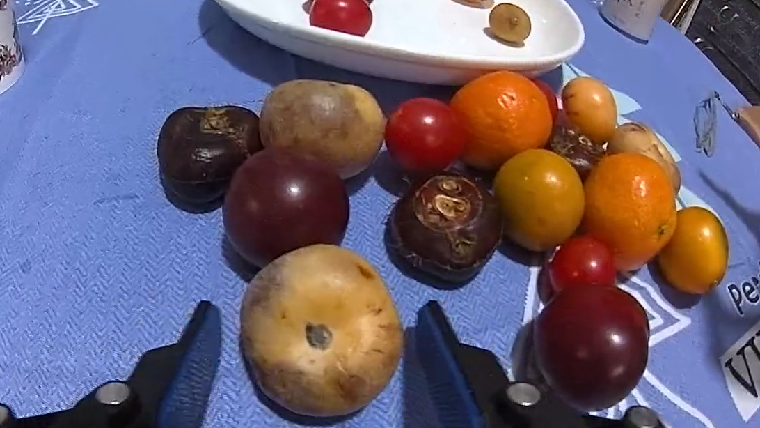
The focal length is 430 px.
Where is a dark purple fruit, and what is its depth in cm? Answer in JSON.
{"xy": [445, 225], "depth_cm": 13.6}
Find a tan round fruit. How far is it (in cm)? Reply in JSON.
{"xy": [321, 325], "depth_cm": 10.1}
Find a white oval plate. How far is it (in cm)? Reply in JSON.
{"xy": [426, 36], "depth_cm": 24.6}
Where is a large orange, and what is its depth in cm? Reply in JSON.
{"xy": [630, 200], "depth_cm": 12.6}
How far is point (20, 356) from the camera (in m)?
0.111
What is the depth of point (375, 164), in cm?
18.0
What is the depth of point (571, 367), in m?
0.098
